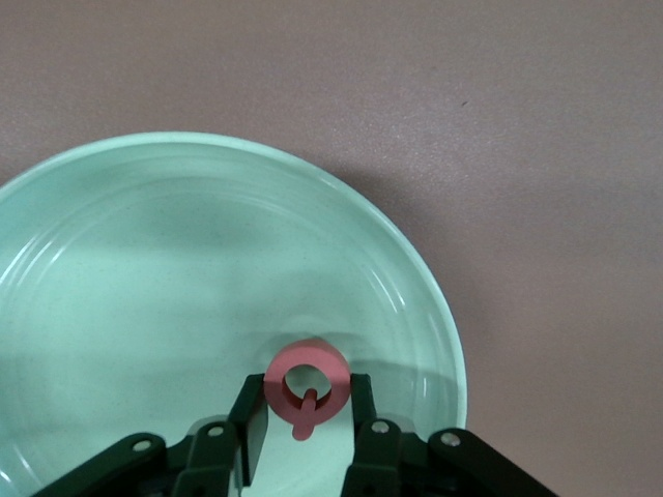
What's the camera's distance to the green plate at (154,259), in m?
0.153 m
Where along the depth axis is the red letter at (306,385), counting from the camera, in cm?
16.2 cm
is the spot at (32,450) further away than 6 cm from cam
yes
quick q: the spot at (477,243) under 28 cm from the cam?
yes
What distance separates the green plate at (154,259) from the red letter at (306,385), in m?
0.078 m
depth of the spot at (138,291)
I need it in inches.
6.1 in
